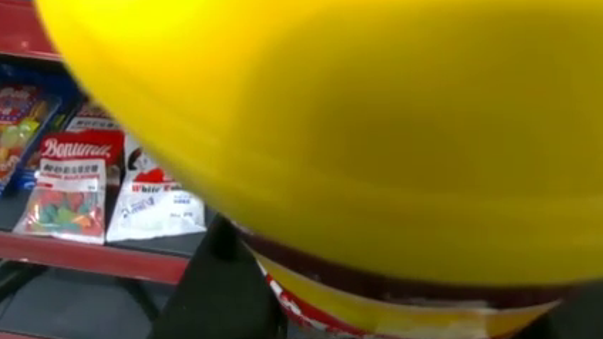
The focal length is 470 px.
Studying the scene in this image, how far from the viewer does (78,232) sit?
0.698 metres

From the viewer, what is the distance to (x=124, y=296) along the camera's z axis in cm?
107.5

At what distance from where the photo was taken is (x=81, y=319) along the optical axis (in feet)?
3.502

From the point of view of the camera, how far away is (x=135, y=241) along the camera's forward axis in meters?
0.690

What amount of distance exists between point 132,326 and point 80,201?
0.454 m

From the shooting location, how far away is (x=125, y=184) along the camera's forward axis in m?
0.709

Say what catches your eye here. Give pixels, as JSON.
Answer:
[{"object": "yellow-lidded can", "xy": [415, 67]}]

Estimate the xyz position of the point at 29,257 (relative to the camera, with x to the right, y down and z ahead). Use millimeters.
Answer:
(-399, 128, 734)

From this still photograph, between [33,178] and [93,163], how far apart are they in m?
0.102

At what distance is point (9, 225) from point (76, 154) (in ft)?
0.432

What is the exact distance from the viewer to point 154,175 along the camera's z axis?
0.707 meters

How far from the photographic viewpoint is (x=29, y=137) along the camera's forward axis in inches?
30.16

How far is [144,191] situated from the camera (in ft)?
2.298

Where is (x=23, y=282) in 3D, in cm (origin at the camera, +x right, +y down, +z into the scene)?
(-60.0, 24.4, 108.6)
